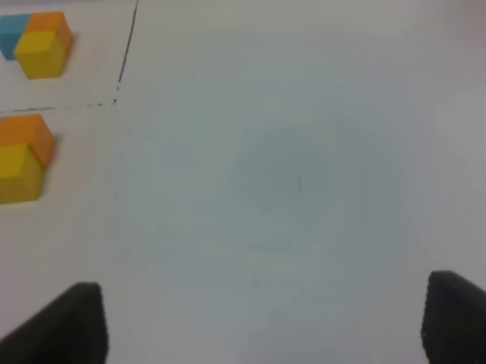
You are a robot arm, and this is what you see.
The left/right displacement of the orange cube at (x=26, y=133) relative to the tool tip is 8.4 inches left.
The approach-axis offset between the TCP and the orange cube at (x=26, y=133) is 13.3 inches.
